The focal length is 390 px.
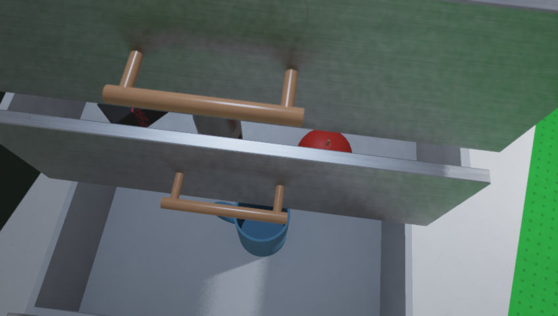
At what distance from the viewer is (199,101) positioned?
0.23m

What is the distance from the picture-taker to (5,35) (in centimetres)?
24.3

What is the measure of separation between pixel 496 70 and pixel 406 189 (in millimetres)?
147

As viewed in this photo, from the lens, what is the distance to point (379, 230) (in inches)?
22.97

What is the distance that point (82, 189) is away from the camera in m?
0.50

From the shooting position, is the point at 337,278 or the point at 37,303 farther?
the point at 337,278

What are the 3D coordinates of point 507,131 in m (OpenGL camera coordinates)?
(0.158, 0.018, -0.272)

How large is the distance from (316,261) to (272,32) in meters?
0.42

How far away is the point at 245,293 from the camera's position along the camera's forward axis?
543 millimetres

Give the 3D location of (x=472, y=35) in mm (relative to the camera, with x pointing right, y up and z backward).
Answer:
(96, 61, -195)

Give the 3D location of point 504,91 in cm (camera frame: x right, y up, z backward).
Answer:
(13.3, 3.9, -23.2)

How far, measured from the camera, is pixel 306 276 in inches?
21.84

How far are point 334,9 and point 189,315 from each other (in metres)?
0.47

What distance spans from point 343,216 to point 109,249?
34.3 centimetres

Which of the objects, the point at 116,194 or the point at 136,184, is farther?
the point at 116,194

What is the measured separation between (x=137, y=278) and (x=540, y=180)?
148.3 cm

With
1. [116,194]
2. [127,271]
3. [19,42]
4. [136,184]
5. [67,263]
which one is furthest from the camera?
[116,194]

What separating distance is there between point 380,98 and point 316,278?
365mm

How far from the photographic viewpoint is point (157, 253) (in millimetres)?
562

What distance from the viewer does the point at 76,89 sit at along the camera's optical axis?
0.29 m

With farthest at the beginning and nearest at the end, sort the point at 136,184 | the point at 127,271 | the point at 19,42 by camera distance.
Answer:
the point at 127,271
the point at 136,184
the point at 19,42

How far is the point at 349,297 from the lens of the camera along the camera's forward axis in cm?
54.5
